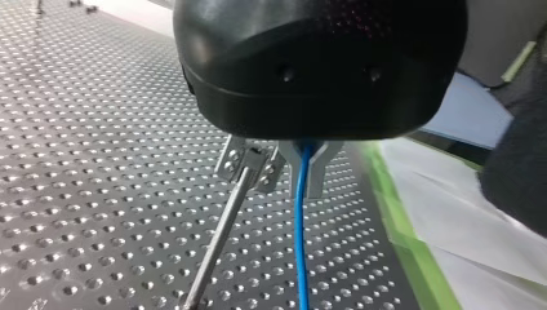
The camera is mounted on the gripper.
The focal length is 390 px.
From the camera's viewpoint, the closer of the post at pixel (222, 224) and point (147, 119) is the post at pixel (222, 224).
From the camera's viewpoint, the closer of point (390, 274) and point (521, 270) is point (390, 274).
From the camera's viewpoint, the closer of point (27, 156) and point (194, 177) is point (27, 156).
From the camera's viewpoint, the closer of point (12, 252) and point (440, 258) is point (12, 252).
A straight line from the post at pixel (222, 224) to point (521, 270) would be 46 centimetres long.
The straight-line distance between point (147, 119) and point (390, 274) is 31 centimetres.
